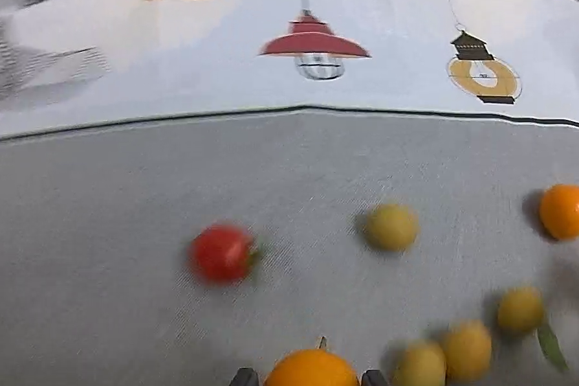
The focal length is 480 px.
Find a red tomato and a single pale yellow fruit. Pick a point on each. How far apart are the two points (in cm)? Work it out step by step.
Red tomato: at (222, 254), depth ~ 23.2 cm
Single pale yellow fruit: at (391, 228), depth ~ 25.8 cm
Difference in the image plane ~ 8.7 cm
Depth difference = 25.8 - 23.2 = 2.6 cm
Total distance = sqrt(difference in the image plane**2 + depth difference**2) = sqrt(8.7**2 + 2.6**2) = 9.1 cm
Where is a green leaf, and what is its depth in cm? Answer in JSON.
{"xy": [552, 350], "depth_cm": 25.9}
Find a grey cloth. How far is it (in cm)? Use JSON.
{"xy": [35, 285], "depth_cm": 22.5}
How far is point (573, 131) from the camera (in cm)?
34.8
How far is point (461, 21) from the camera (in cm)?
37.7
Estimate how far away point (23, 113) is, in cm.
26.9
